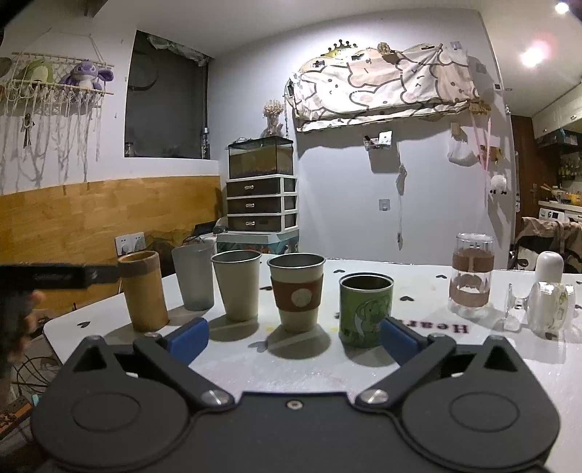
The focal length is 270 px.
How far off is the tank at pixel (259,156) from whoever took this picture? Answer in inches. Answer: 47.7 in
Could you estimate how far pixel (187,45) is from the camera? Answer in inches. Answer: 45.0 in
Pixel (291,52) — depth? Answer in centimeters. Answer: 116.5 cm
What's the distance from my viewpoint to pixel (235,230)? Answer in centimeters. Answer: 130.0 cm
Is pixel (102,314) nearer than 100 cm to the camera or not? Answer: Yes
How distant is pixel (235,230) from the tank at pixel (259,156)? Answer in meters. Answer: 0.372 m
